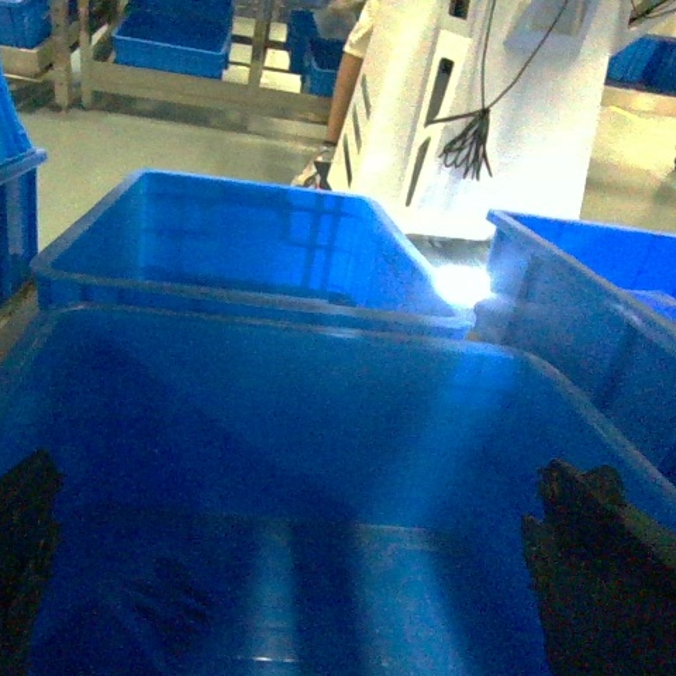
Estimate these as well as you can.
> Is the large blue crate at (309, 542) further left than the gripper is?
No.
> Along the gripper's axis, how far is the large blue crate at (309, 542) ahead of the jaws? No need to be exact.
21 cm.
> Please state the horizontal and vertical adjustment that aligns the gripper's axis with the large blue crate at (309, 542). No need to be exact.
Right by 3 cm; down by 27 cm.
